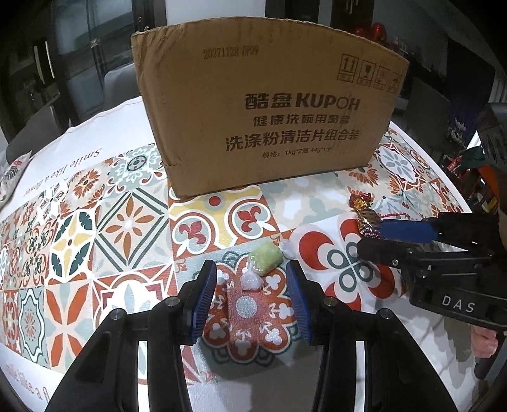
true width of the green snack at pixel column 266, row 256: 0.026 m
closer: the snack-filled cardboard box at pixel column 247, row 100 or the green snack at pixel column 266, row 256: The snack-filled cardboard box
